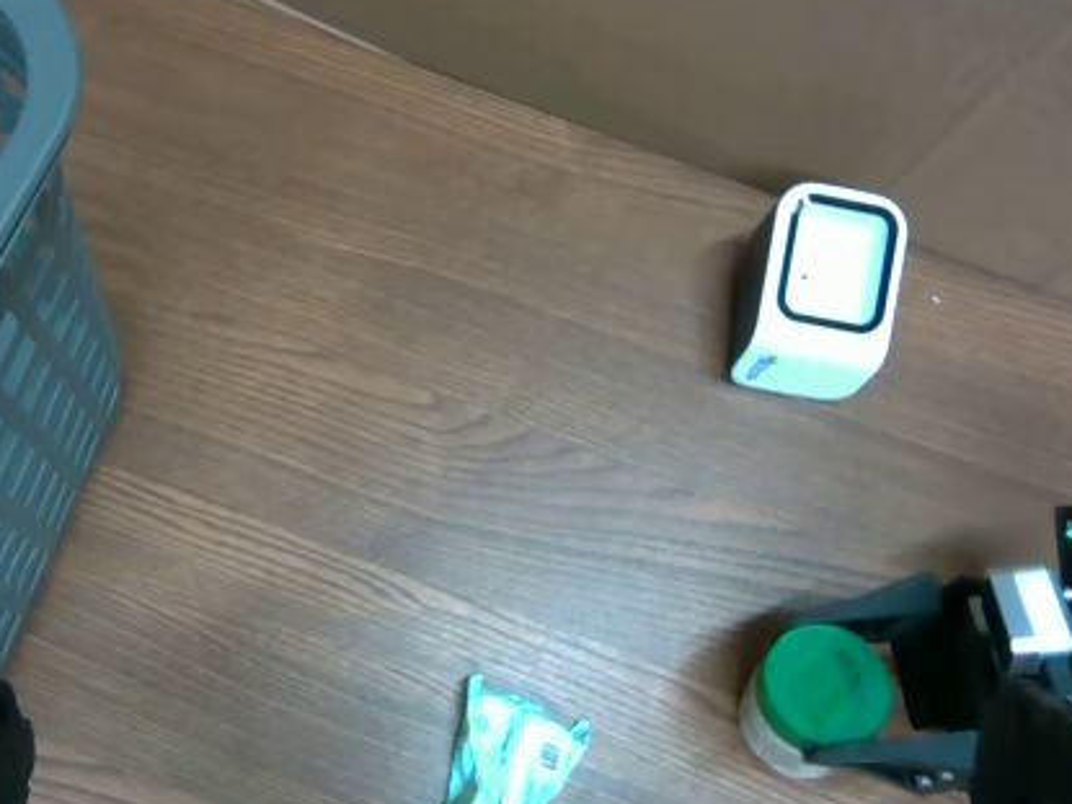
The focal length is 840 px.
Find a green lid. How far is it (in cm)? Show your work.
Location: (822, 681)
Opposite edges: (760, 686), (892, 686)
Apparent size = 892 − 760 = 132 px
Actual size ≈ 7.1 cm
Depth = focal length × actual size ÷ apparent size = 840 × 7.1 ÷ 132 = 45.2 cm
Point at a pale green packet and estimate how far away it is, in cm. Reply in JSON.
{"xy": [517, 756], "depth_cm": 47.6}
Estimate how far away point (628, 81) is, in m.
0.612
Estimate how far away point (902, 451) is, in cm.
59.5
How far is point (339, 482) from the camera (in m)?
0.545
